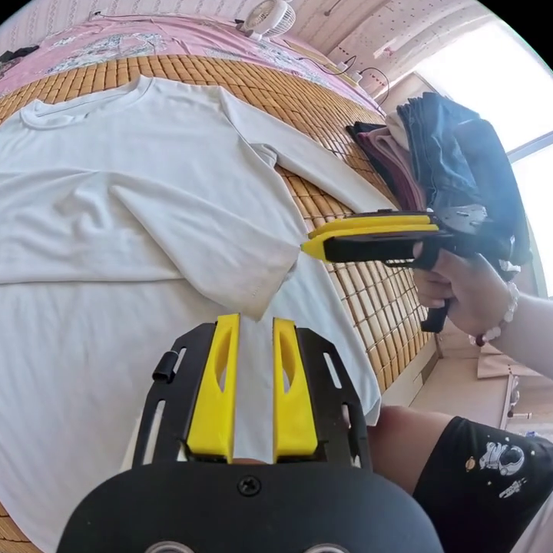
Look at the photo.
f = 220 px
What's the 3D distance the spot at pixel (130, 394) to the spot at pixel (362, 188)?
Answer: 45.4 centimeters.
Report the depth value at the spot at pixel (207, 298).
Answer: 18.3 centimeters.
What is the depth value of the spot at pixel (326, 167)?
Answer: 34.9 centimeters.
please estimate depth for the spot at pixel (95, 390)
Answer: 11.3 centimeters.
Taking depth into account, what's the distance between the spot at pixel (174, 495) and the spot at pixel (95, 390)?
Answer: 14.5 centimeters.
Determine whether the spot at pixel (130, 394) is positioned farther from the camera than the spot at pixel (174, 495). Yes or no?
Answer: Yes.
